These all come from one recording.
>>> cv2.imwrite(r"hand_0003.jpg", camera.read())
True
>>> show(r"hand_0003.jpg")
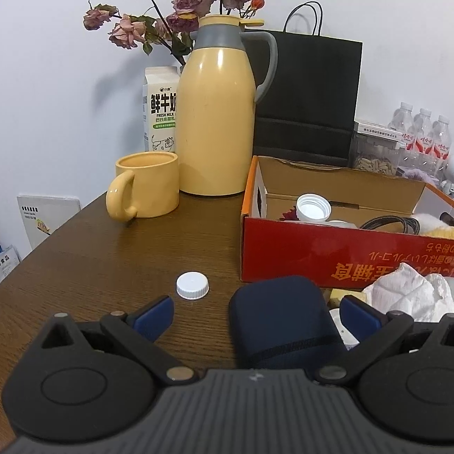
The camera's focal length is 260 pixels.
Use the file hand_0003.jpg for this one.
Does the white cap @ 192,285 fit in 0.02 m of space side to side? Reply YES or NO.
NO
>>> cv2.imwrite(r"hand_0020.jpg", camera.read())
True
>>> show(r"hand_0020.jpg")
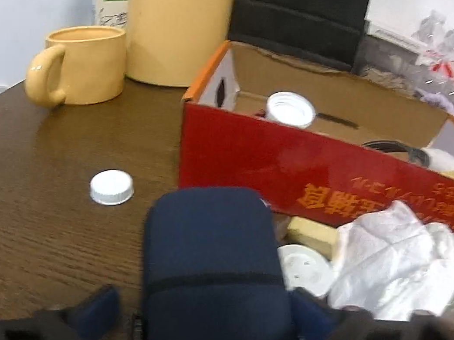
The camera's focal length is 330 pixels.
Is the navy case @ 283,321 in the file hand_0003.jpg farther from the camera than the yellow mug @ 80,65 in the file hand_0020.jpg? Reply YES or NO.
NO
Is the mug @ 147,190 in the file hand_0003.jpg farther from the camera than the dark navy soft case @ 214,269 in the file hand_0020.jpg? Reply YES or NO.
YES
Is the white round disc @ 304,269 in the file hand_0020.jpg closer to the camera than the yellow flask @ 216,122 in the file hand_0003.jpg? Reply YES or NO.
YES
